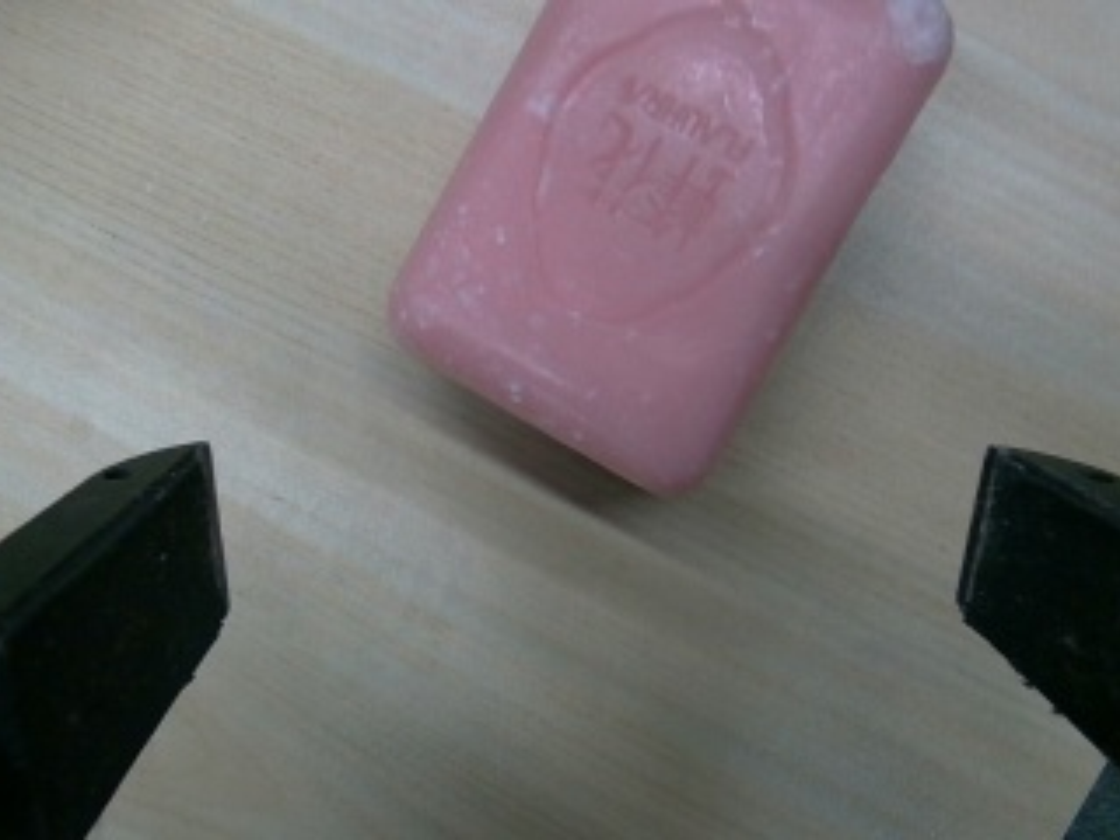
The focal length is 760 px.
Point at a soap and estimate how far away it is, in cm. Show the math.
Pixel: (666, 225)
Edge pixels: (506, 78), (827, 265)
Span in pixels = sqrt((827 - 506)**2 + (265 - 78)**2) = 371 px
Physical span ~ 5.3 cm
Distance from the camera = focal length * physical span / span in pixels = 760 * 5.3 / 371 = 10.9 cm
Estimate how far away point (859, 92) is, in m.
0.101
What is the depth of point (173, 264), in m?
0.144
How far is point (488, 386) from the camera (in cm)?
11.2
